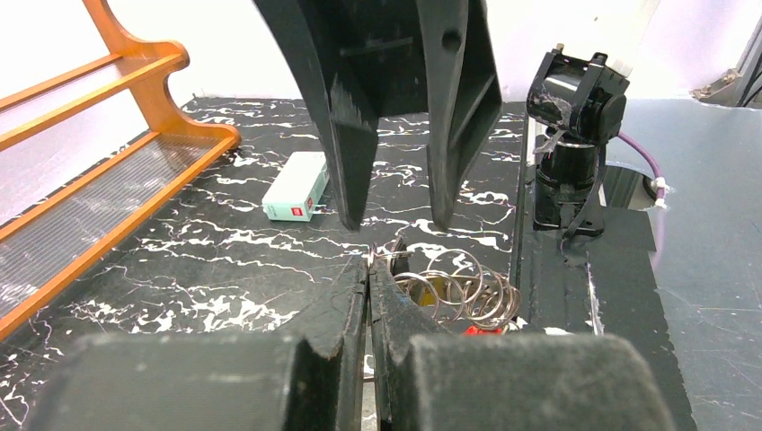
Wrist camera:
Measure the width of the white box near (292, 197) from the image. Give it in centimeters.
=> 6.5
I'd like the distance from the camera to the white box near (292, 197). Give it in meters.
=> 0.471
